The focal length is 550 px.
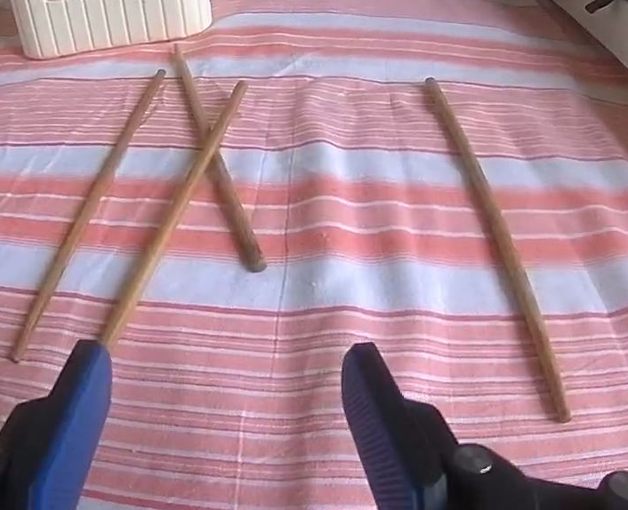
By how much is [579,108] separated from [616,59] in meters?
0.13

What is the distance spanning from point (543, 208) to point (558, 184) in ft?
0.08

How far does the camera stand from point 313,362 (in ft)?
0.63

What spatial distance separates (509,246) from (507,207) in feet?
0.10

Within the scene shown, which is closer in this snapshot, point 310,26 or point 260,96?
point 260,96

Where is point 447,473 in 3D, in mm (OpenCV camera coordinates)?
(22, 35, 81)

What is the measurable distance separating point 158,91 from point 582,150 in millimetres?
268

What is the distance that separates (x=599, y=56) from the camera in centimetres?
40.0

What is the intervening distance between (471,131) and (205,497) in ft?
0.79

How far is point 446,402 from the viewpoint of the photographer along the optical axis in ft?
0.60

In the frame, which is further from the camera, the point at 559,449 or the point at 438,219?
the point at 438,219

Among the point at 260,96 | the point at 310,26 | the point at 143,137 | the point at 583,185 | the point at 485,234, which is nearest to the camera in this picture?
the point at 485,234

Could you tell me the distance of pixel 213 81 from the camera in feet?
1.12

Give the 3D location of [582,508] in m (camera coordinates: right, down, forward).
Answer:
(0.046, 0.042, 0.076)

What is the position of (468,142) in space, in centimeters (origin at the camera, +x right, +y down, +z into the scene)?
(8.6, -5.9, 28.7)

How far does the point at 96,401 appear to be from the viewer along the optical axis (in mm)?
99

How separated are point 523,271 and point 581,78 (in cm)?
22.7

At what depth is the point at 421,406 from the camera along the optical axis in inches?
3.86

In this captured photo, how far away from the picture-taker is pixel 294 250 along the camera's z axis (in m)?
0.23

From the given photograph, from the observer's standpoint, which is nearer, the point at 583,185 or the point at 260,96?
the point at 583,185

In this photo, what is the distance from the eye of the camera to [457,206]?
0.839 feet

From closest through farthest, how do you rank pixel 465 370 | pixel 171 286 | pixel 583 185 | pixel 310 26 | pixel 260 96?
pixel 465 370, pixel 171 286, pixel 583 185, pixel 260 96, pixel 310 26

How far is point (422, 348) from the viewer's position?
199 mm
